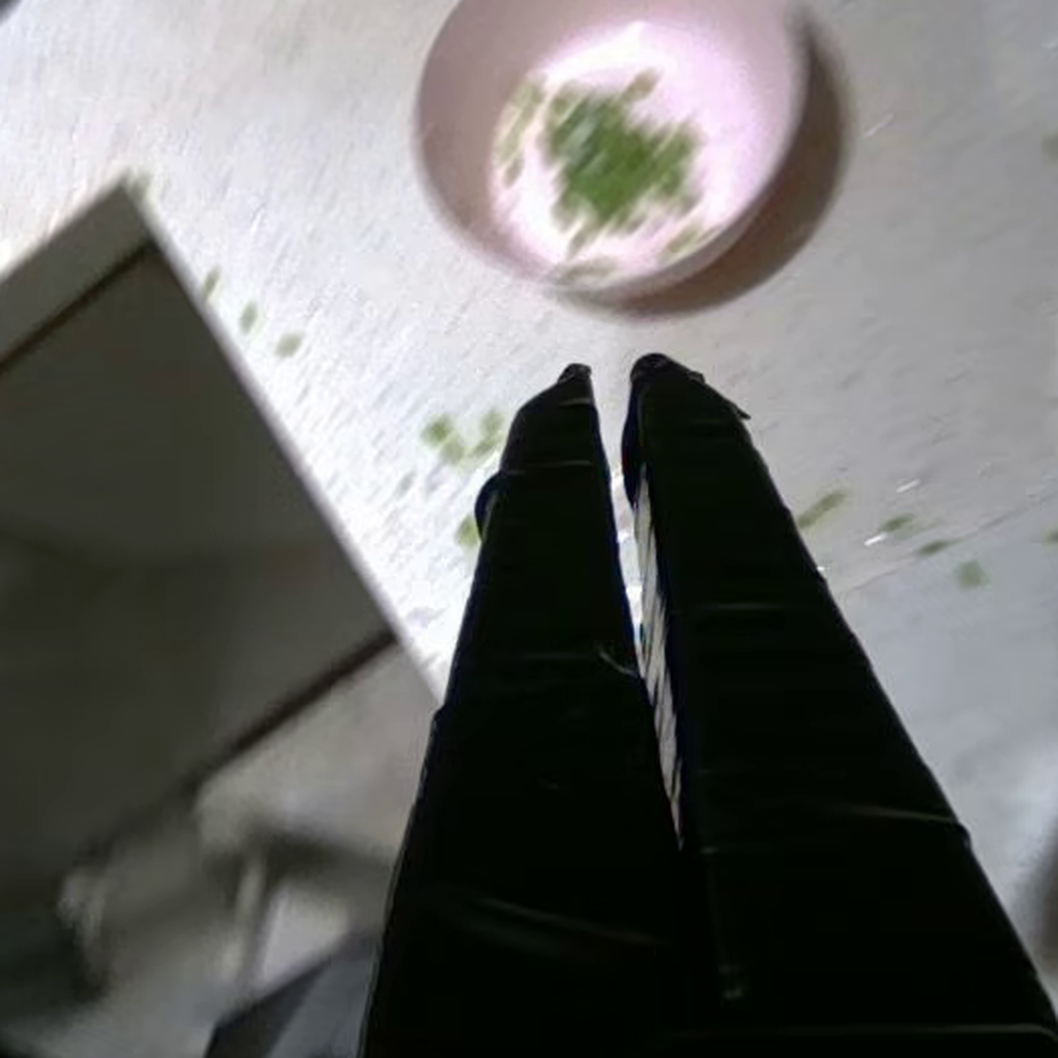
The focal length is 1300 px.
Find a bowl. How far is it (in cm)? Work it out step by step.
Location: (618, 41)
Opposite edges: (446, 22), (768, 183)
Span in pixels = √((768 - 446)² + (183 - 22)²) = 360 px
Actual span ≈ 11.1 cm
Depth = focal length × actual span / span in pixels = 1300 × 11.1 / 360 = 40.1 cm
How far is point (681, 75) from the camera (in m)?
0.411
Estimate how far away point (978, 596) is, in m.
0.360
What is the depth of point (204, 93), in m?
0.476
